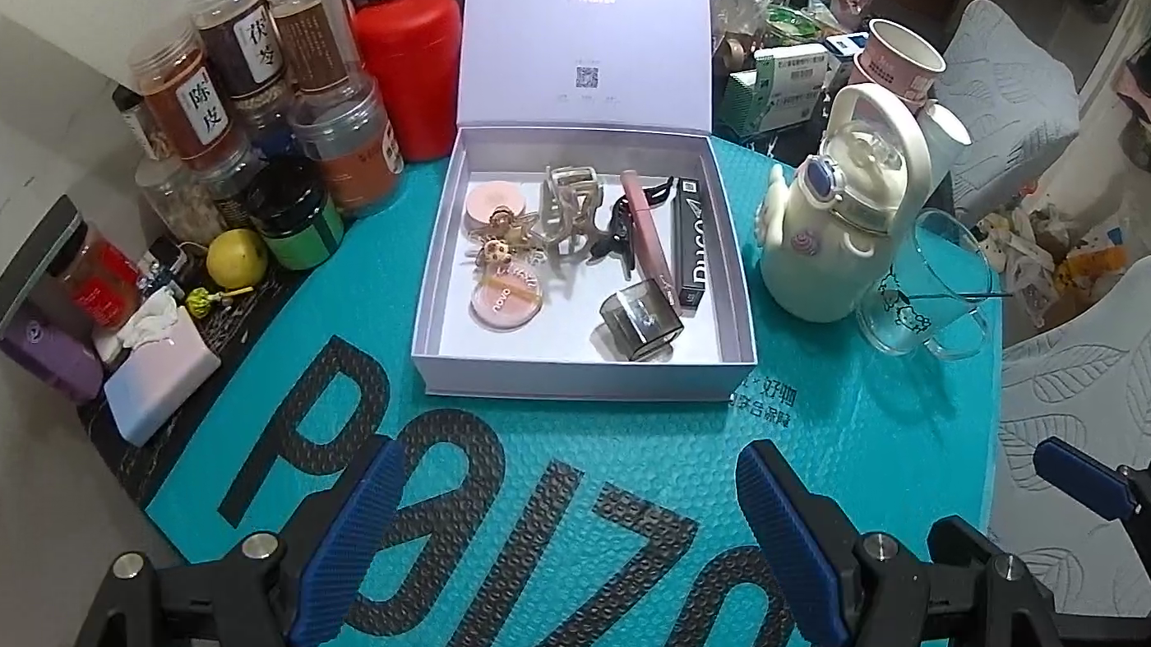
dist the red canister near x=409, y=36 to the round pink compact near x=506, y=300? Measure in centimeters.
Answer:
The distance is about 23.6 cm.
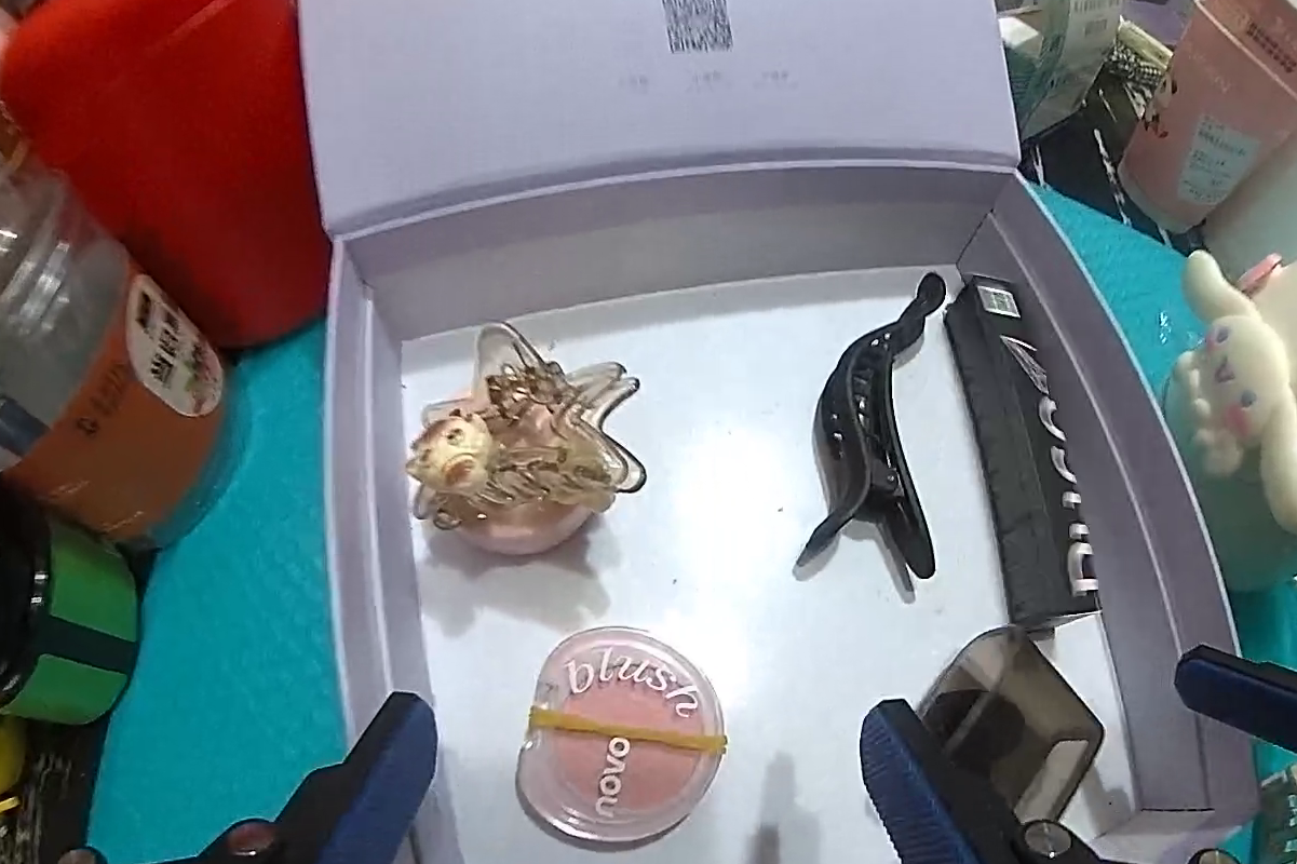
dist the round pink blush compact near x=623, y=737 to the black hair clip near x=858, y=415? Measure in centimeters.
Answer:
The distance is about 11.0 cm.
